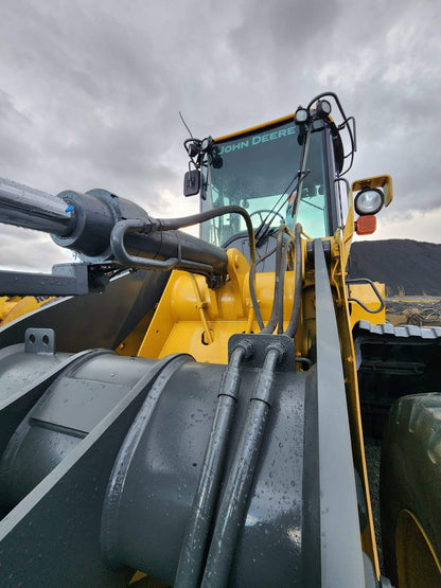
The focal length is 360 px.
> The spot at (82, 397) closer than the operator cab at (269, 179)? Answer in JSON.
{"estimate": true}
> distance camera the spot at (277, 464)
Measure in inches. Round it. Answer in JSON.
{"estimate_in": 45}
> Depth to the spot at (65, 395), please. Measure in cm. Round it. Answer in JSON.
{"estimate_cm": 145}
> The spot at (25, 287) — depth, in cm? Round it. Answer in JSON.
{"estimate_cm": 146}
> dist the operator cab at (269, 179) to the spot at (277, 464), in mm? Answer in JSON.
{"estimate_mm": 2889}
